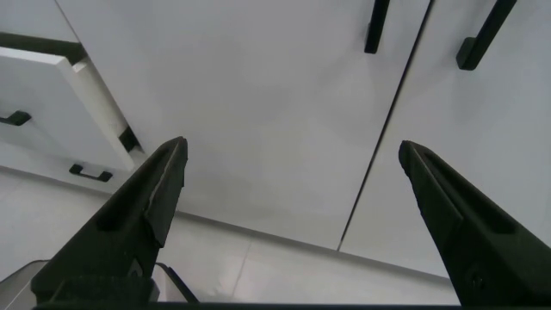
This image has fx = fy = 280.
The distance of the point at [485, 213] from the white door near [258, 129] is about 34.4 centimeters.
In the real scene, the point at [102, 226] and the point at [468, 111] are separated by 34.4 centimeters, point to point.
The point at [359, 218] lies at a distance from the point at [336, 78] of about 28.6 centimeters.
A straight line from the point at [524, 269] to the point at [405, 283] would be 69.6 centimeters long.
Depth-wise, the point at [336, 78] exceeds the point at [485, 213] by 23.3 centimeters.
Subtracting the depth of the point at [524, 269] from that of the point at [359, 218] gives 43.7 centimeters.
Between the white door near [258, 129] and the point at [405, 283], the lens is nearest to the white door near [258, 129].
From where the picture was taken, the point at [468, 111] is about 29.7 centimeters away.
